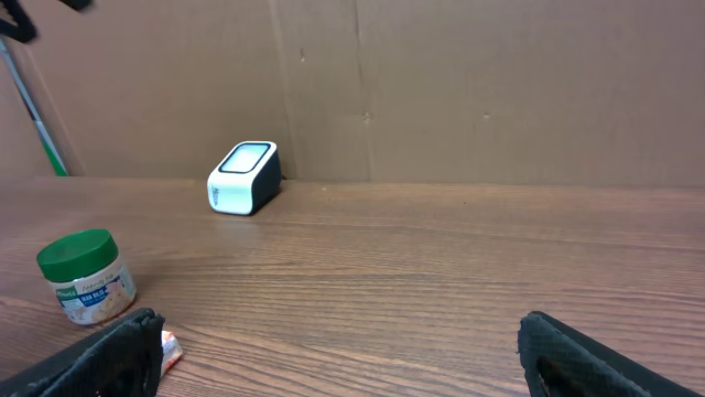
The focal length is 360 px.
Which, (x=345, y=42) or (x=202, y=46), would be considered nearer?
(x=345, y=42)

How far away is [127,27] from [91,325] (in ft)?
1.903

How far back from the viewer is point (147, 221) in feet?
1.983

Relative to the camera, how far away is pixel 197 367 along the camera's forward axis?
31.6cm

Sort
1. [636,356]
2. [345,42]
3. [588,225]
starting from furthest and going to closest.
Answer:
[345,42], [588,225], [636,356]

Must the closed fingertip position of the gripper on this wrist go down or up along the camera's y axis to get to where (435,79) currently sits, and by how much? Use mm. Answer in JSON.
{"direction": "up", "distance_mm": 215}

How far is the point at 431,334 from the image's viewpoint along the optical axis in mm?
323

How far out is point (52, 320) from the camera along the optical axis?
39.4 centimetres

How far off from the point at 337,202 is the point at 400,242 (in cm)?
16.0

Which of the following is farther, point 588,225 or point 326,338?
point 588,225

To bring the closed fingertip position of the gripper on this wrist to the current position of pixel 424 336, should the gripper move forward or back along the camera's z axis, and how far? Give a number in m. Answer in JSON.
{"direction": "forward", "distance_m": 0.227}

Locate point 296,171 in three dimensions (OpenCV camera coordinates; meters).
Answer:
(-0.102, -0.050, 0.697)

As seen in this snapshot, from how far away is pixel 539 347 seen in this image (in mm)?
85

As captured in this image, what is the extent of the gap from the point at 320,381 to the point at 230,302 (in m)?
0.150

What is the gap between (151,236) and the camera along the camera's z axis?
1.811 feet

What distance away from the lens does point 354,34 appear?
0.555 meters

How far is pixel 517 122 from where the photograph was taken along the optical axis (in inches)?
21.33

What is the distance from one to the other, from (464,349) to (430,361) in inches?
1.27

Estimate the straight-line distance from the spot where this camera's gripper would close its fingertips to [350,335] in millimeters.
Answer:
255

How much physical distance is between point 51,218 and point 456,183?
2.419ft

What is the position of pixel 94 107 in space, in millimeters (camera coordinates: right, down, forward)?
(-592, -208, 821)

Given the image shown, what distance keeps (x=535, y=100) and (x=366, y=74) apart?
0.259 m

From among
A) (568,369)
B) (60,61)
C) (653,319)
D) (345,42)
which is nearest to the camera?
(568,369)

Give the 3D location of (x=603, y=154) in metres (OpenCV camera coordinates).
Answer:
(0.377, -0.063, 0.526)

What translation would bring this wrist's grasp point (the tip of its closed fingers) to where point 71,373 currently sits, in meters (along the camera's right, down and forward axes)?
(-0.051, -0.003, -0.030)

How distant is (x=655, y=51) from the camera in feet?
1.491

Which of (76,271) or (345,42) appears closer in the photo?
(76,271)
